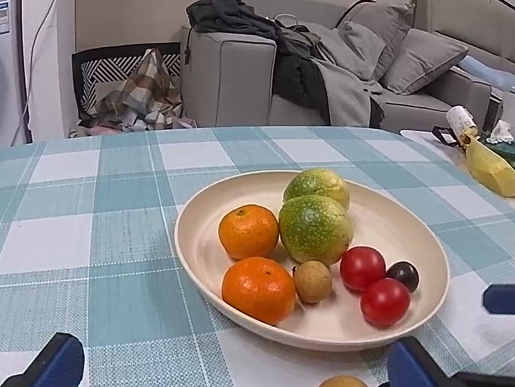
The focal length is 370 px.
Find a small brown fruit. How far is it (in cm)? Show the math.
Pixel: (313, 280)
Endpoints: (308, 260), (318, 303)
Apparent size = √((318 - 308)² + (303 - 260)²) = 44 px
Actual size ≈ 3.1 cm
Depth = focal length × actual size / apparent size = 370 × 3.1 / 44 = 26.1 cm
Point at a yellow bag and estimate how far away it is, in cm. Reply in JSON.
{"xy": [499, 164], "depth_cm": 70.2}
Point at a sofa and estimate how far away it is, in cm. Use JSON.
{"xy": [228, 77], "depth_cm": 121.4}
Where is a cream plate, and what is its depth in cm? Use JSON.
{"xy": [433, 251], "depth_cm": 28.7}
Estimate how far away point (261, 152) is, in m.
0.499
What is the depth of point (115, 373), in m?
0.207
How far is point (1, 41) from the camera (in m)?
1.045
